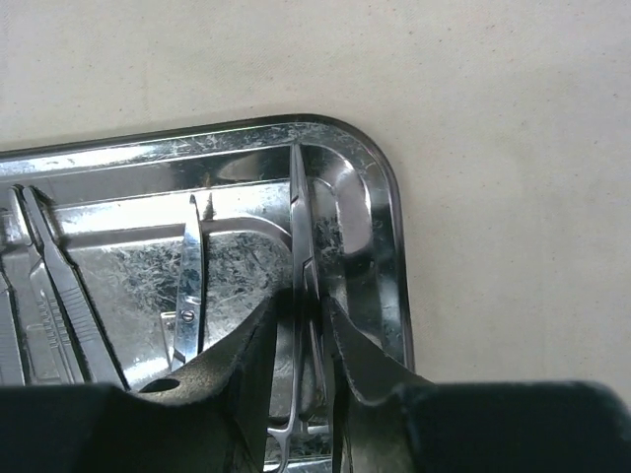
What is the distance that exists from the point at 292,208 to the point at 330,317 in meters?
0.044

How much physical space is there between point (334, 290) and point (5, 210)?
133 mm

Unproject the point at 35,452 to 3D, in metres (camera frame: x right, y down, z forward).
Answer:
(-0.023, 0.017, 0.030)

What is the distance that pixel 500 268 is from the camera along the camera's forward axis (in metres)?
0.143

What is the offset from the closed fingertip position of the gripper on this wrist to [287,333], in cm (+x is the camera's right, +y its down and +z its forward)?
(-0.5, 1.2, 0.1)

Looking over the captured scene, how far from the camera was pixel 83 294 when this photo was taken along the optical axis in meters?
0.154

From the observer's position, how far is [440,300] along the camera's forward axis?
14.6cm

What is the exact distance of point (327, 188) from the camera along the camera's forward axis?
0.462 ft

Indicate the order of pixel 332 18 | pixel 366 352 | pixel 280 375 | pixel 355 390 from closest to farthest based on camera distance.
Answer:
pixel 355 390 < pixel 366 352 < pixel 332 18 < pixel 280 375

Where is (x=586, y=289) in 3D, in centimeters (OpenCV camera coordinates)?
(9.9, 1.9, 14.3)

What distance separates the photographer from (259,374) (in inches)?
4.43

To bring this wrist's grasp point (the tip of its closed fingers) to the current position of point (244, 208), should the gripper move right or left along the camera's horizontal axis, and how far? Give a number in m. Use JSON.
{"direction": "left", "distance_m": 0.021}

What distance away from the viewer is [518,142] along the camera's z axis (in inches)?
5.32

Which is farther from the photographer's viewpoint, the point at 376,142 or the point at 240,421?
the point at 376,142

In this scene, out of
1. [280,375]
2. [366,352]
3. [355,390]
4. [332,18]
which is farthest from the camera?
[280,375]

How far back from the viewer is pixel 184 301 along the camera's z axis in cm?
15.2

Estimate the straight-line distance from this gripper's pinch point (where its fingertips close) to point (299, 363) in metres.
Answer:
0.024

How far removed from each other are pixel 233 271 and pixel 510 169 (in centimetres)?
10.9

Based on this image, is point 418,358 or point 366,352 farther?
point 418,358

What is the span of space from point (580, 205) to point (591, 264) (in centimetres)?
2.3

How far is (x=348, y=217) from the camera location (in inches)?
5.59

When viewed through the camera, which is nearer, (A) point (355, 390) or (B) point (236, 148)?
(A) point (355, 390)

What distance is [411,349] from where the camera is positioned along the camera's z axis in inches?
5.87

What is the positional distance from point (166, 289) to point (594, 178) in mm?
165

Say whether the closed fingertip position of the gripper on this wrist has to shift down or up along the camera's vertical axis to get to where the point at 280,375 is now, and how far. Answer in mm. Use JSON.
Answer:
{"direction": "down", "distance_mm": 30}

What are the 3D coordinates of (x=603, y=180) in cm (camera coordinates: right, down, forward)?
(10.1, -2.1, 13.6)

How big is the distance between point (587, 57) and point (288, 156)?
0.353 feet
